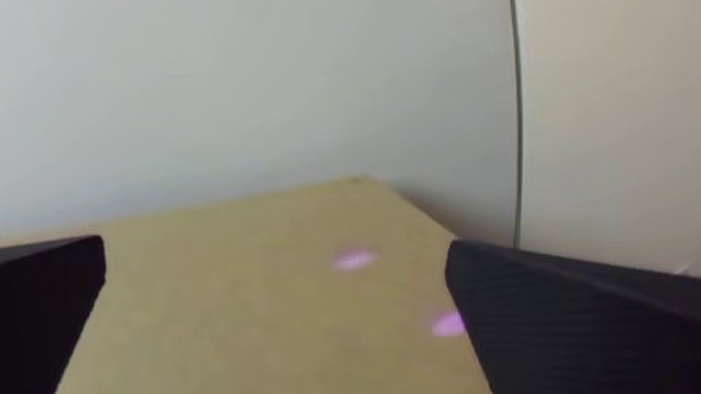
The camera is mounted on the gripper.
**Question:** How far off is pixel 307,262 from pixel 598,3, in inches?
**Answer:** The straight-line distance between pixel 598,3 and pixel 307,262 is 23.9 in.

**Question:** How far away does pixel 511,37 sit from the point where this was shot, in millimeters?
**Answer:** The z-distance from the camera to pixel 511,37 is 694 mm.

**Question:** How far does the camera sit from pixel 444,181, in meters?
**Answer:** Relative to the camera, pixel 444,181 sits at a depth of 0.718 m.

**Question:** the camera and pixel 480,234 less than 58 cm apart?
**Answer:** Nope.

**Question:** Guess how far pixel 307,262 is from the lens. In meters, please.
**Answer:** The depth of pixel 307,262 is 0.427 m.

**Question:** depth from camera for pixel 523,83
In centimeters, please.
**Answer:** Pixel 523,83 appears at a camera distance of 71.1 cm.

